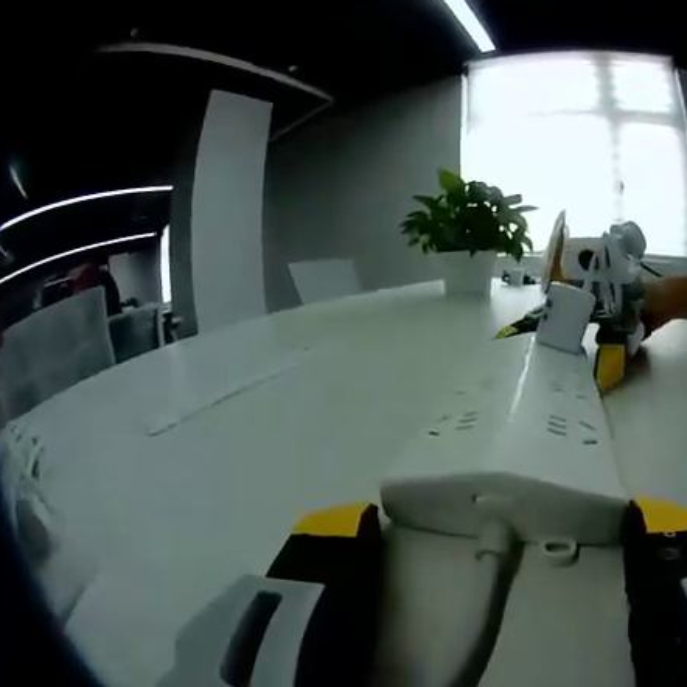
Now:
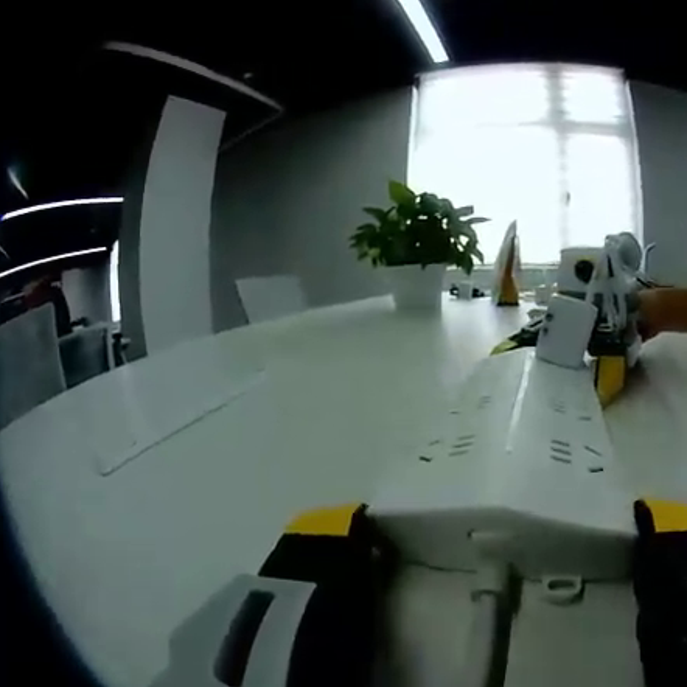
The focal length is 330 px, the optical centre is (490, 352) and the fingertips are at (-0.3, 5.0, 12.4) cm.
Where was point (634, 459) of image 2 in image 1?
[633, 446]
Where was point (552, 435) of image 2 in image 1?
[550, 411]
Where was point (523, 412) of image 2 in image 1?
[523, 391]
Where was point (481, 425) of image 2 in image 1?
[485, 402]
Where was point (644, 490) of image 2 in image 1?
[637, 485]
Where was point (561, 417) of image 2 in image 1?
[559, 395]
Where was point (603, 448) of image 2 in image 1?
[598, 424]
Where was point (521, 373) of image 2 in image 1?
[523, 357]
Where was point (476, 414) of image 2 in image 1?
[481, 393]
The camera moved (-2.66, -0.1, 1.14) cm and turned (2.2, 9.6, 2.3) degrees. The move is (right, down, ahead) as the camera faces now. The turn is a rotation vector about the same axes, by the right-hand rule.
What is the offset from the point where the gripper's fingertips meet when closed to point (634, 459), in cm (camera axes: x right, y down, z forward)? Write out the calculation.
Same point in image 1: (633, 446)
Lens distortion: large, but it mostly cancels out here
Without the rotation = (633, 446) rotated by (-2.2, -9.6, -2.3) degrees = (576, 450)
Parallax in x = 576 - 634 = -58 px
Pixels from centre = 576 - 490 = 86 px
Depth = (focal length * move right - pixels from centre * move ahead) / parallax = (330 * (-2.66) - 86 * 1.14) / (-58) = (-877.8 - 98.04) / (-58) = -975.84 / (-58) = 16.8 cm
Right of the camera ≈ 8.2 cm
Down from the camera ≈ 6.1 cm
From the fingertips = (right, down, depth) - fingertips = (8.2, 6.1, 16.8) - (-0.3, 5.0, 12.4) = (8.5, 1.1, 4.4) cm
Between the fingers? no
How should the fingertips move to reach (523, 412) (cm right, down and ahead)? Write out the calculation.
Same point in image 1: (523, 391)
Lens distortion: small
Without the rotation = (523, 391) rotated by (-2.2, -9.6, -2.3) degrees = (469, 404)
Parallax in x = 469 - 523 = -54 px
Pixels from centre = 469 - 490 = -21 px
Depth = (focal length * move right - pixels from centre * move ahead) / parallax = (330 * (-2.66) - (-21) * 1.14) / (-54) = (-877.8 - (-23.94)) / (-54) = -853.86 / (-54) = 15.8 cm
Right of the camera = (x - centre x) * depth / focal length = (523 - 490) * 15.8 / 330 = 1.6 cm
Down from the camera = (y - centre y) * depth / focal length = (412 - 352) * 15.8 / 330 = 2.9 cm
From the fingertips = (right, down, depth) - fingertips = (1.6, 2.9, 15.8) - (-0.3, 5.0, 12.4) = (1.9, -2.1, 3.4) cm
Between the fingers? no
